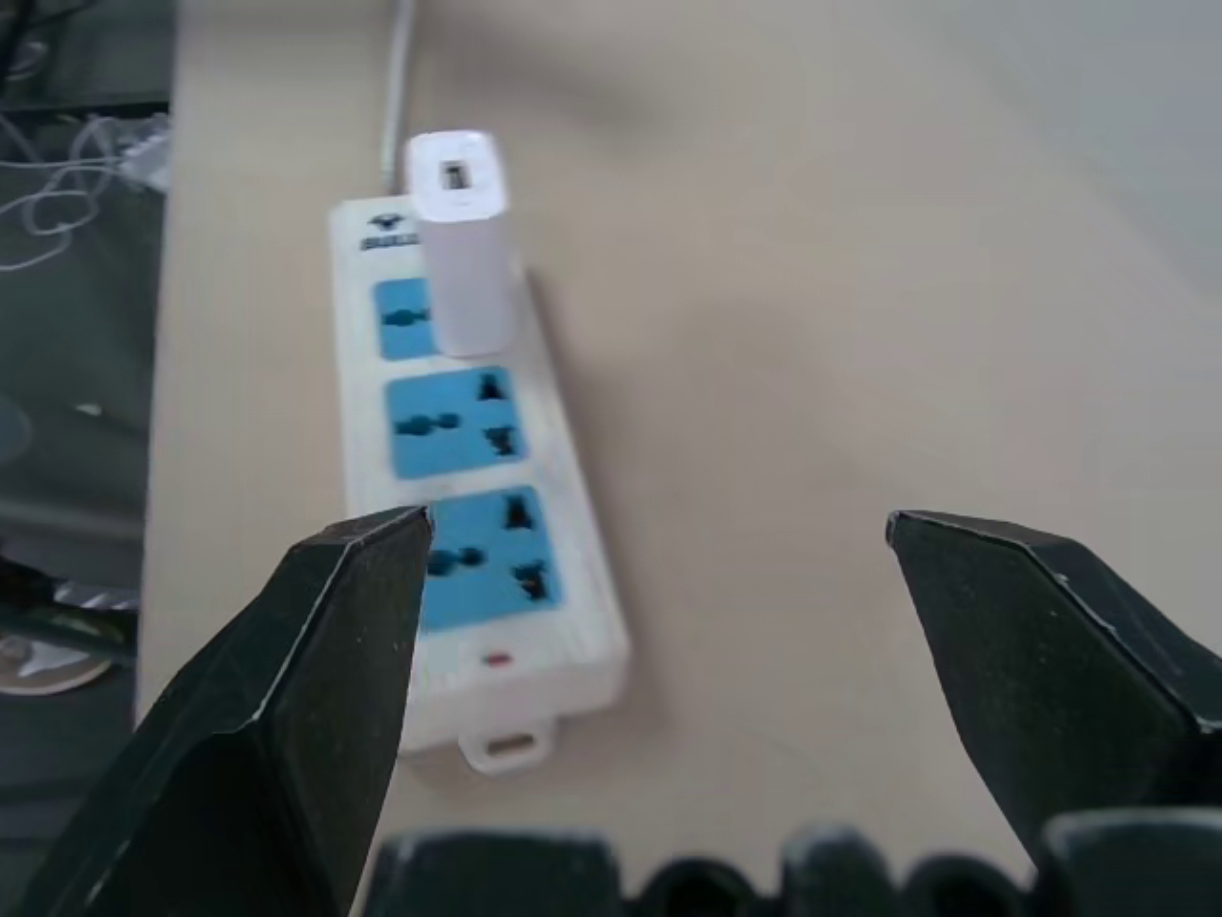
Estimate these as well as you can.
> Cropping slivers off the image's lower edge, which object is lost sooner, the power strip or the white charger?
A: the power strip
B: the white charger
A
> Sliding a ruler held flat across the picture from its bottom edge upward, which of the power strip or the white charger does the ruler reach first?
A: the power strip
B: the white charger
A
